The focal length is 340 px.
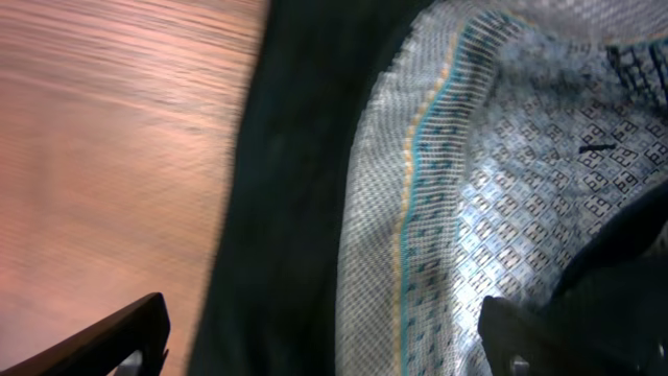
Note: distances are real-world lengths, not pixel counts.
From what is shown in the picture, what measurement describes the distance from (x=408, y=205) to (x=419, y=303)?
0.126ft

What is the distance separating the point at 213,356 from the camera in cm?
14.7

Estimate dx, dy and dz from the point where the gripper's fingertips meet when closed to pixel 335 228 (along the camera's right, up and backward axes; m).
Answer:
(0.002, 0.018, -0.042)

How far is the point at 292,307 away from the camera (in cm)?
14.1

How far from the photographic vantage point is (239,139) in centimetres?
14.2

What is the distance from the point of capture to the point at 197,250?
0.483ft

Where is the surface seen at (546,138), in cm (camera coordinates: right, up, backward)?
(7.9, 1.8, -12.3)

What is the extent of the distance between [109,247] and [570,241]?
0.190 meters

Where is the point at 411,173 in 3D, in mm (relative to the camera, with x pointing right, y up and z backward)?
(30, 5, -127)

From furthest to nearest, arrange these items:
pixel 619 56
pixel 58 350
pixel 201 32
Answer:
pixel 201 32 > pixel 619 56 > pixel 58 350

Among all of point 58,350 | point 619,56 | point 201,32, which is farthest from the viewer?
point 201,32

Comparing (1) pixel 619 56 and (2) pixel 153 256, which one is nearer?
(1) pixel 619 56

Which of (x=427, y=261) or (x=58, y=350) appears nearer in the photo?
(x=58, y=350)

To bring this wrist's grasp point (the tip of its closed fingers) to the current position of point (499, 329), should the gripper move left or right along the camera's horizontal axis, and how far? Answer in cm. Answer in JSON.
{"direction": "right", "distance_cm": 4.3}

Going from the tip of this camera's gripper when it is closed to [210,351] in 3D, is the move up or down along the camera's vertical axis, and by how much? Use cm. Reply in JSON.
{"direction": "down", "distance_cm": 3.7}

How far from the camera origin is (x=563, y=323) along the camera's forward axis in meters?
0.117

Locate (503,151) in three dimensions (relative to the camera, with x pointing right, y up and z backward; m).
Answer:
(0.064, 0.013, -0.126)

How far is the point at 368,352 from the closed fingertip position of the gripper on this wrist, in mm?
52

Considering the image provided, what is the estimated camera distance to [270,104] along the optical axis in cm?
13.9

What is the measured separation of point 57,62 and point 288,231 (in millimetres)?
130

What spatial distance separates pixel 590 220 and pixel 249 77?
140mm

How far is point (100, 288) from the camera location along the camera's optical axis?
0.505ft

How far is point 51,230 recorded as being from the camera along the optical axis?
0.511ft

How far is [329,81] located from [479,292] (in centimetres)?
10.0

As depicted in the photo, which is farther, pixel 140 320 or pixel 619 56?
pixel 619 56

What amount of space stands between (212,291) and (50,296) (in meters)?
0.082

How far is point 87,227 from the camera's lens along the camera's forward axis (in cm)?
15.3
